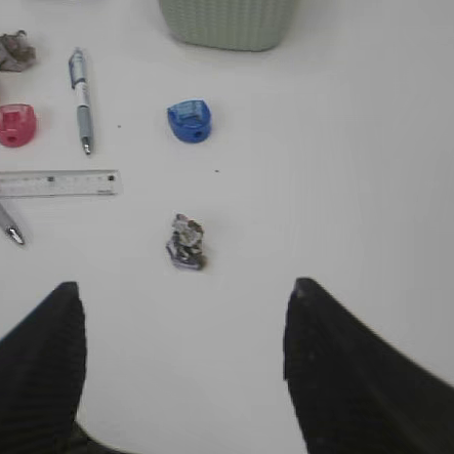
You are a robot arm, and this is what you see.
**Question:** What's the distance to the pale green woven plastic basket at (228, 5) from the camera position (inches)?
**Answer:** 18.6 inches

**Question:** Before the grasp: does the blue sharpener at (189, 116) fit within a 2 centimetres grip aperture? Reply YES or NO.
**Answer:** NO

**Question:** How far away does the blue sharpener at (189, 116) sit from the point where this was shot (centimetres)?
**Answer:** 44.4 centimetres

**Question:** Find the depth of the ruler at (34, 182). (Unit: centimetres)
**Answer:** 42.2 centimetres

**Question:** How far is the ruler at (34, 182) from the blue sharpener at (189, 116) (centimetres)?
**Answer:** 14.4 centimetres

